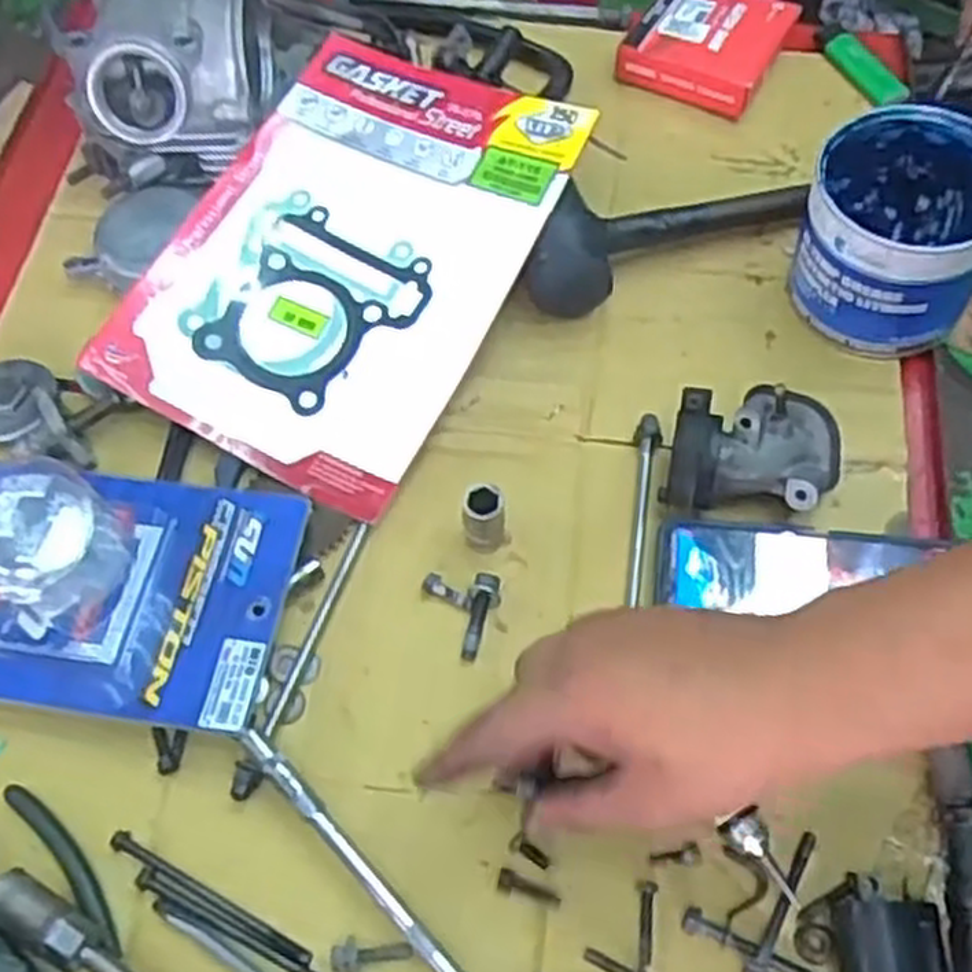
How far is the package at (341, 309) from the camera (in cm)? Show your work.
Edges: (441, 71), (227, 454)
Physical span: about 25.2 cm
Span in the image = sqrt((441 - 227)^2 + (454 - 71)^2) = 439 px
Focal length: about 1030 px
Depth = focal length * physical span / span in the image = 1030 * 25.2 / 439 = 59.1 cm
